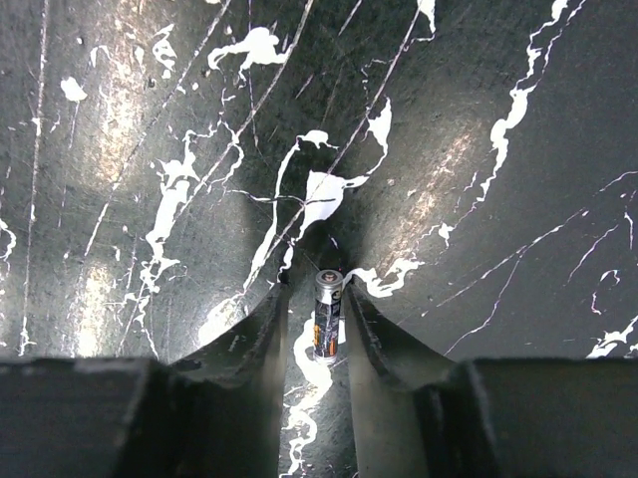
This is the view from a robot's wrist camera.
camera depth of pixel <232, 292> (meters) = 0.152
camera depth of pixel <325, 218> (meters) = 0.135
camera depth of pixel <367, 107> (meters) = 0.116
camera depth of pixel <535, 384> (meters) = 0.033
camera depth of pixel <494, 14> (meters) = 0.104
